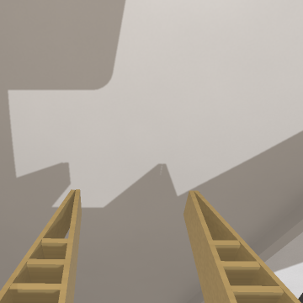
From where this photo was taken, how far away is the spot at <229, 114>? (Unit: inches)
Estimated at 4.8 inches.
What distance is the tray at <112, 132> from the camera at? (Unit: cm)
I'd estimate 12.0 centimeters.
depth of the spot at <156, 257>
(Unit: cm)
Depth: 17.7 centimeters.
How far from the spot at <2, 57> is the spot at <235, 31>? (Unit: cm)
About 8.2 centimeters apart.
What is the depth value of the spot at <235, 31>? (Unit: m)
0.102 meters from the camera.
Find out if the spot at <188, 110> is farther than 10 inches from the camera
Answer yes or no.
No.
